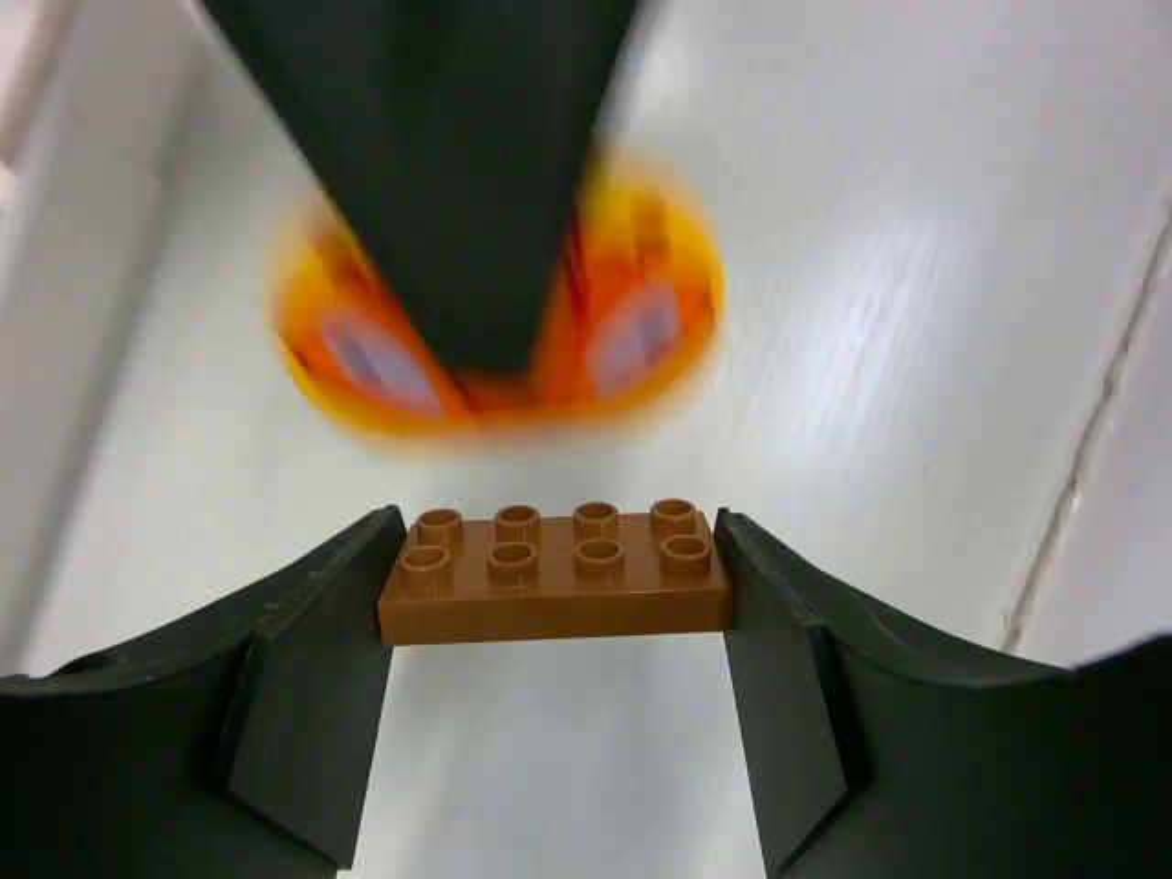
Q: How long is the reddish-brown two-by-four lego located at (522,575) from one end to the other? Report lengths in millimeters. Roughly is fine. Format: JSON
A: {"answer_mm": 62}
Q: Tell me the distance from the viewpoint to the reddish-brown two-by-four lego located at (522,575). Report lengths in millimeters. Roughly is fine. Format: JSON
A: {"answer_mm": 129}
